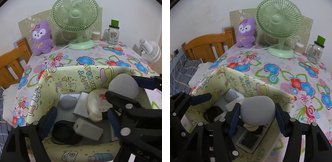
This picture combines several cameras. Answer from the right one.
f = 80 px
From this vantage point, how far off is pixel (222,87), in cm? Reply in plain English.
From the lens, pixel (222,87) is about 22.0cm away.
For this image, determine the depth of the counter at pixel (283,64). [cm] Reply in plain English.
From the lens, the counter at pixel (283,64) is about 34.0cm away.
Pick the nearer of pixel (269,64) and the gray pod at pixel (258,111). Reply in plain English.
The nearer to the camera, of pixel (269,64) and the gray pod at pixel (258,111), is the gray pod at pixel (258,111).
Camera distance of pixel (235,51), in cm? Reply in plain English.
The distance between the lens and pixel (235,51) is 45.9cm.
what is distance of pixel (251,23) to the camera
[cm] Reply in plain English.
The range from the camera to pixel (251,23) is 39.3cm.
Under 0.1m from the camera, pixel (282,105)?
No.
